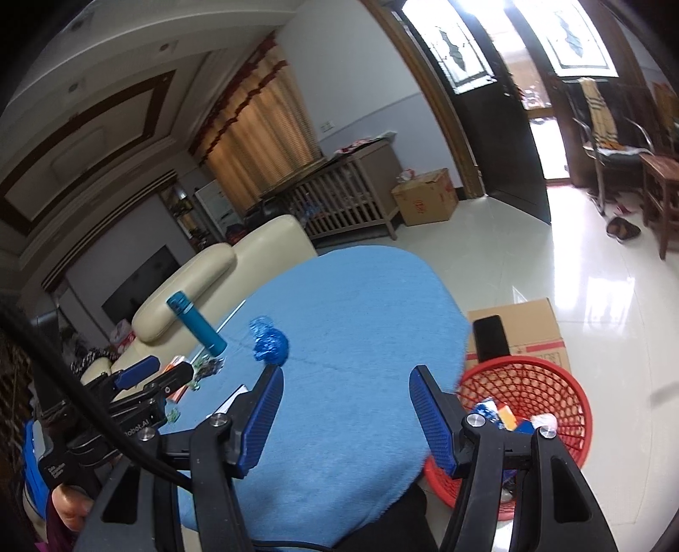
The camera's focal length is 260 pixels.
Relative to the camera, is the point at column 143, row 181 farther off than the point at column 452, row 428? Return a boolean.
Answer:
True
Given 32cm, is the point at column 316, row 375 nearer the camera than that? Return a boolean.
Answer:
False
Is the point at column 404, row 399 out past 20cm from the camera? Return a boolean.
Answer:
True
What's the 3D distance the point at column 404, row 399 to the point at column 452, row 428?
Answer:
26.7cm.
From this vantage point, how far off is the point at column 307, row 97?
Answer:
220.0cm.
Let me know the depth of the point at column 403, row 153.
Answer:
220.8cm.
